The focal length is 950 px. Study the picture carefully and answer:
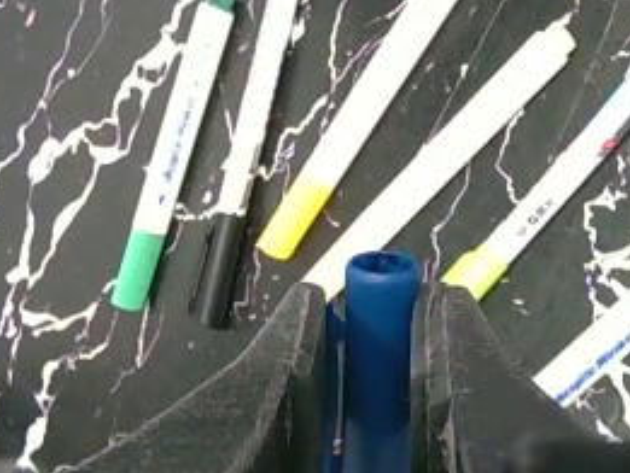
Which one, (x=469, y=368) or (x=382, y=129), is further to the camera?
(x=382, y=129)

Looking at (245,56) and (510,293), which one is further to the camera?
(245,56)

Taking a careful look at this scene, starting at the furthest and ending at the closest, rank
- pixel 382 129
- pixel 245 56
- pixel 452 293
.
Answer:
pixel 245 56 > pixel 382 129 > pixel 452 293

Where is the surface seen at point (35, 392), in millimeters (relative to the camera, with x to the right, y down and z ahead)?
(-111, 62, 399)

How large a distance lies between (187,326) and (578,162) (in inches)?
6.31

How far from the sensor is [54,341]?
1.297 ft

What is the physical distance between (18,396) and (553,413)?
1.141 ft

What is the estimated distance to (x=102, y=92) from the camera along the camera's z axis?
1.279 feet

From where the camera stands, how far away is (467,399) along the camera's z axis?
94mm

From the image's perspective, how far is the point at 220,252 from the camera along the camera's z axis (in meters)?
0.34

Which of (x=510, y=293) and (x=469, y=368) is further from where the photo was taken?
(x=510, y=293)

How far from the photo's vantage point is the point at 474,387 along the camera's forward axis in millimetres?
98

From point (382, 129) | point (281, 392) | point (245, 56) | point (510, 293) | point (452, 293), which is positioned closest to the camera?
point (281, 392)

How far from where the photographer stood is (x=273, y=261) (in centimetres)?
33.9

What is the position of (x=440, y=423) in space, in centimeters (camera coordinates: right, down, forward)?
(1.2, 1.8, 9.0)

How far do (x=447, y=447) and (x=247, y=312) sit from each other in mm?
262

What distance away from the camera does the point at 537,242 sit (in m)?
0.28

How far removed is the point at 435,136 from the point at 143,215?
0.12 meters

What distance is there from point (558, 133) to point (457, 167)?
34mm

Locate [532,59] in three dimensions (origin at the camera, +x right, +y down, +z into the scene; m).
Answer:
(0.066, -0.054, 0.280)

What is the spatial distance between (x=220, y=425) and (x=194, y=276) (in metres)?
0.27

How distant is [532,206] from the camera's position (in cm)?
27.7

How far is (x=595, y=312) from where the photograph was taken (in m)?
0.27
